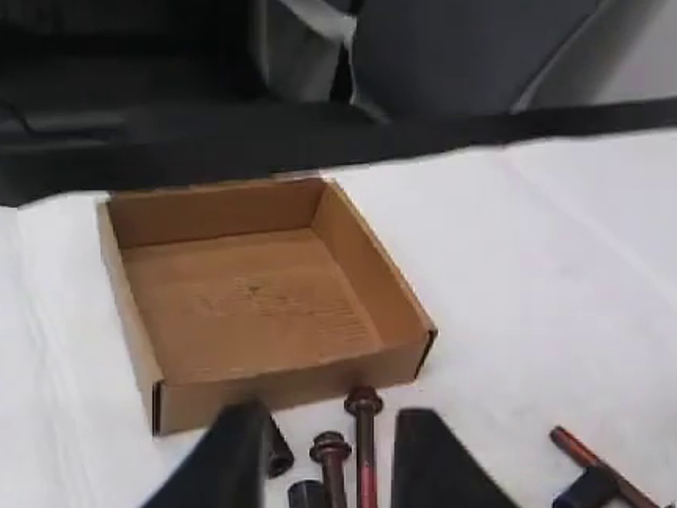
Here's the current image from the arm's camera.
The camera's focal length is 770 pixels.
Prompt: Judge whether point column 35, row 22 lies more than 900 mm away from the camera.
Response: yes

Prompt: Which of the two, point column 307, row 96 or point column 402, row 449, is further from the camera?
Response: point column 307, row 96

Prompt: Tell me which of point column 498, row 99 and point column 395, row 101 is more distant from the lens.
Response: point column 395, row 101

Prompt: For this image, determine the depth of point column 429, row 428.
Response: 108 mm

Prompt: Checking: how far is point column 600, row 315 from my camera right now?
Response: 515 mm

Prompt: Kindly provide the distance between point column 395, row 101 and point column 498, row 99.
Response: 272 mm

